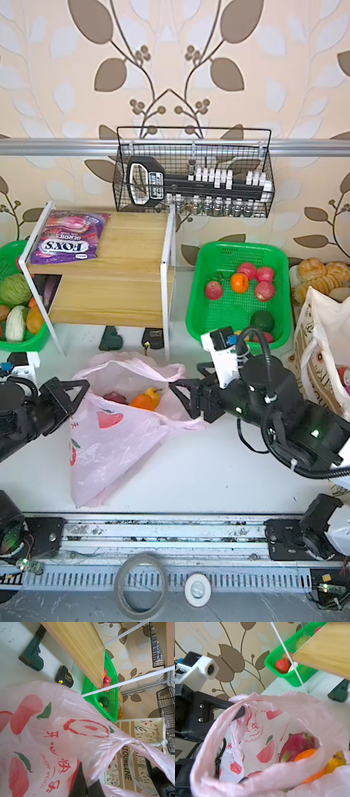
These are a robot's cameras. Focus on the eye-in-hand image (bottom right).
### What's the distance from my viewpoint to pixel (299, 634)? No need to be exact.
It's roughly 69 cm from the lens.

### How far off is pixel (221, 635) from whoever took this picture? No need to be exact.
65 cm or so.

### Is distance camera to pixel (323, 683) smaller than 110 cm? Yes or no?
Yes

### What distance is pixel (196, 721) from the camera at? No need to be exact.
Estimated at 25 cm.

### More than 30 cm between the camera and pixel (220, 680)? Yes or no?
Yes

